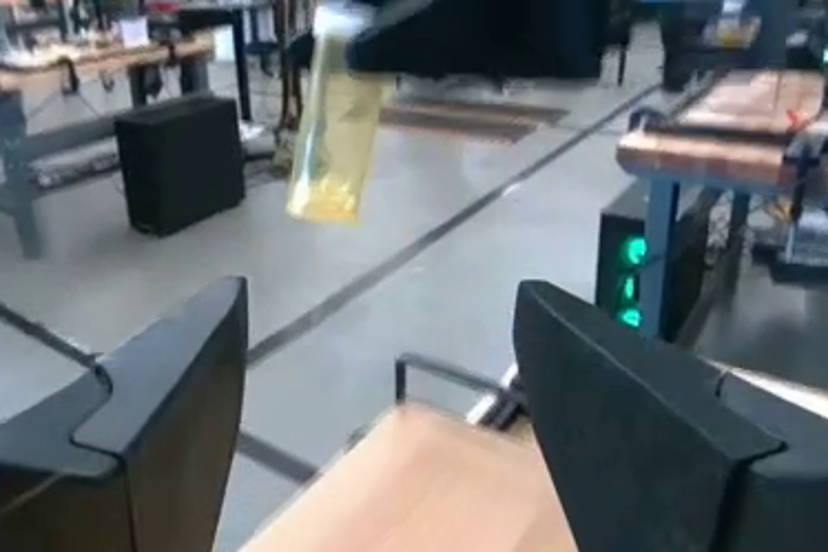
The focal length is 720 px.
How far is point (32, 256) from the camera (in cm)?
327.7
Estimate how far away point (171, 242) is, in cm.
334.4
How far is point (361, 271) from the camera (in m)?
2.98
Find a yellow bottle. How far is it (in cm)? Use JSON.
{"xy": [333, 158], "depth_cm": 19.9}
